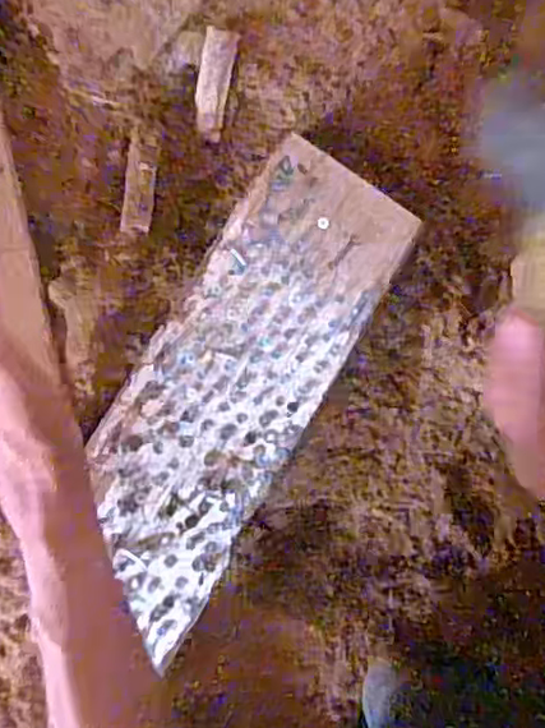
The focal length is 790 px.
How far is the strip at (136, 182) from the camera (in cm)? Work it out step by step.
Edge pixels: (143, 134), (133, 235)
Actual size ≈ 6.6 cm
Apparent size = √((143 − 133)² + (235 − 134)²) = 101 px
Depth = focal length × actual size ÷ apparent size = 790 × 6.6 ÷ 101 = 51.6 cm
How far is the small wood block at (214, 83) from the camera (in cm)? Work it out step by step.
Edge pixels: (223, 29), (203, 138)
Actual size ≈ 7.5 cm
Apparent size = √((223 − 203)² + (138 − 29)²) = 111 px
Depth = focal length × actual size ÷ apparent size = 790 × 7.5 ÷ 111 = 53.4 cm
